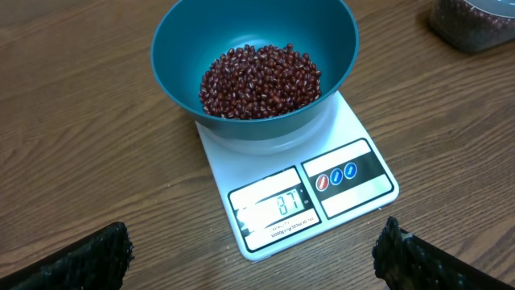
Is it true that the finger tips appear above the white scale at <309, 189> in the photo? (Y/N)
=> N.
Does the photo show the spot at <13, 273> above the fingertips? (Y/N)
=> N.
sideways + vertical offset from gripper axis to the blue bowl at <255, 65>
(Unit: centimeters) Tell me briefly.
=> Move 0.3 cm left and 3.0 cm up.
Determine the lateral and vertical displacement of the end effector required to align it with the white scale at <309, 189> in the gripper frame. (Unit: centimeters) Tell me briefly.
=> It's 4.6 cm right and 6.6 cm down.
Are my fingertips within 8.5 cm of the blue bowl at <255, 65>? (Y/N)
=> N
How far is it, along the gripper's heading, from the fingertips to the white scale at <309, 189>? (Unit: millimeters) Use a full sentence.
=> Measured along the approach axis, the fingertips are short of the white scale at <309, 189> by 122 mm.
